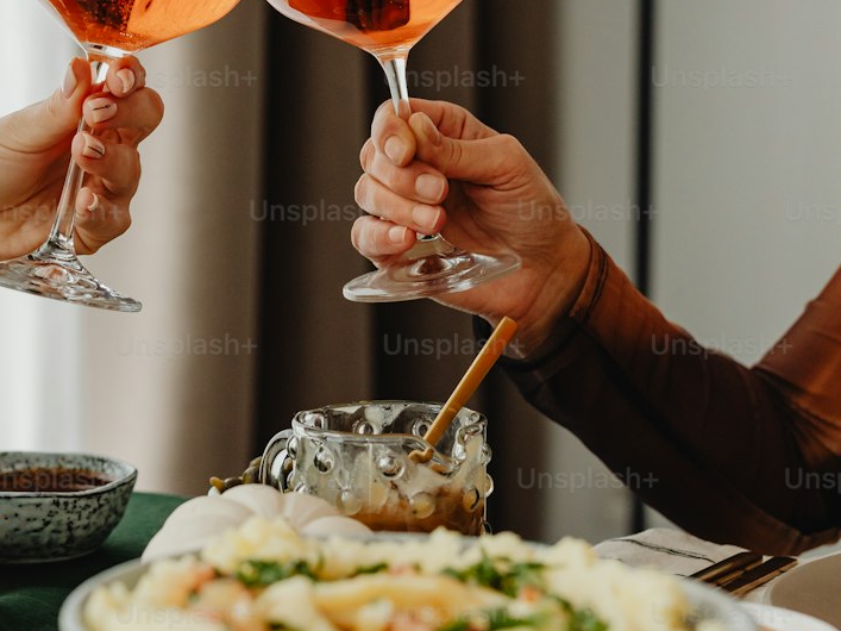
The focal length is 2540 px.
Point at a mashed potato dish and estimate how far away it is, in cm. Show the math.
Location: (401, 614)
Edges: (90, 610), (722, 625)
Span in pixels = sqrt((722 - 90)^2 + (625 - 610)^2) = 632 px
True span ≈ 23.1 cm
Distance = focal length * true span / span in pixels = 2540 * 23.1 / 632 = 92.8 cm
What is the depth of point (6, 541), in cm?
138.9
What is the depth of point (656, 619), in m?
0.924
